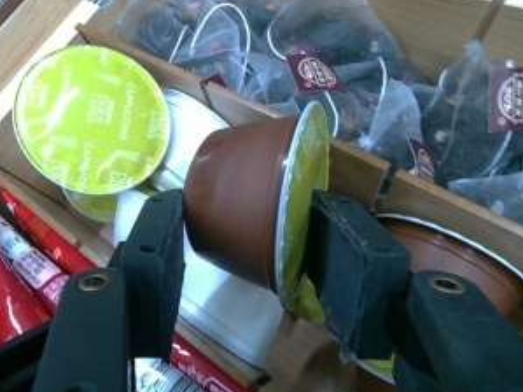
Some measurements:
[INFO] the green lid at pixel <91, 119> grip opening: 2.0 inches
